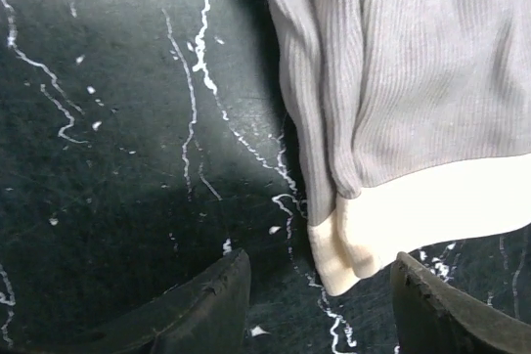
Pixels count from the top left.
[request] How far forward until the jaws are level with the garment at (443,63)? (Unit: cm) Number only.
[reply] 3.8
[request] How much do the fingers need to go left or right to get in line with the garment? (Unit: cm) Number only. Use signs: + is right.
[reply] 4.0
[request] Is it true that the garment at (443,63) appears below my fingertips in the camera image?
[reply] no
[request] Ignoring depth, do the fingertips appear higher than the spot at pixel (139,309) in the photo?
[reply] yes
